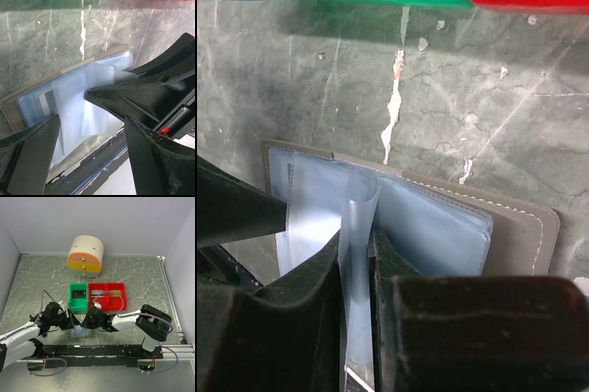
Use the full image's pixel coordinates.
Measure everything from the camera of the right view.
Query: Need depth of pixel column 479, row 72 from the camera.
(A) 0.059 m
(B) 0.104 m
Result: (B)
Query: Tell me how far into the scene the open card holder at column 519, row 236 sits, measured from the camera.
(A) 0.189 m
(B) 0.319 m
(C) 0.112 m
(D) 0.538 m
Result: (C)
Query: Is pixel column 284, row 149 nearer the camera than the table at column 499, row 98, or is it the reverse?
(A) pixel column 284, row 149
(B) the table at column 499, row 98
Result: (B)
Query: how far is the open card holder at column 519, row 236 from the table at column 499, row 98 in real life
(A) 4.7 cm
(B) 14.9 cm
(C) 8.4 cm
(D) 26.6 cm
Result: (A)
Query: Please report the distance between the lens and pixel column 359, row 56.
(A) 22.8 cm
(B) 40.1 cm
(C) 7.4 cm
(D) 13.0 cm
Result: (D)
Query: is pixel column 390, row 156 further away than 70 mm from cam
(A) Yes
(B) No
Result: (A)
